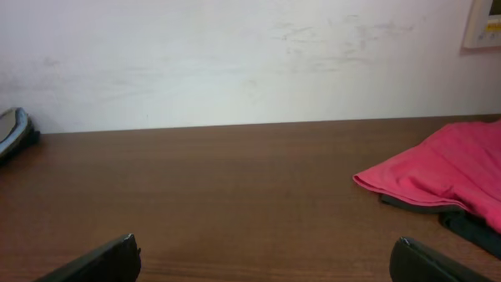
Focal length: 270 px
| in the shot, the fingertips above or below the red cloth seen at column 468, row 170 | below |
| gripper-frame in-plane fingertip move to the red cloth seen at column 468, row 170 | 29.9 cm right, then 12.1 cm down |
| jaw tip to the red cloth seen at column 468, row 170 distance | 42.6 cm |
